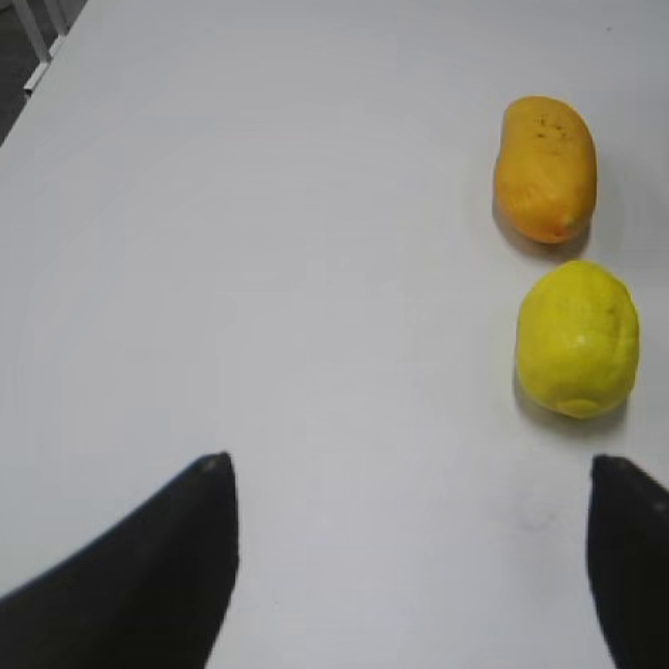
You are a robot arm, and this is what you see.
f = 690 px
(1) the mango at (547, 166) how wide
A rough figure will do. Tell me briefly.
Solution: About 7 cm across.
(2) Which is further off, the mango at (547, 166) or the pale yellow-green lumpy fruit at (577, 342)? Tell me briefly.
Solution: the mango
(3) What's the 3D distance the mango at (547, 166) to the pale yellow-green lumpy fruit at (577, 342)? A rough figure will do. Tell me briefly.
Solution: Around 14 cm.
